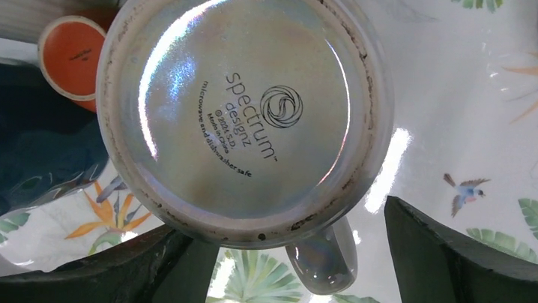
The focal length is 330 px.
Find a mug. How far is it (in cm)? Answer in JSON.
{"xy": [245, 106], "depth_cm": 8.8}
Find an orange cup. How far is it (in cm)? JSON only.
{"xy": [73, 36], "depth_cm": 14.6}
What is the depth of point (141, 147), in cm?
9.0
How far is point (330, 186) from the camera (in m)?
0.09
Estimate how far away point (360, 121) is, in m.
0.09
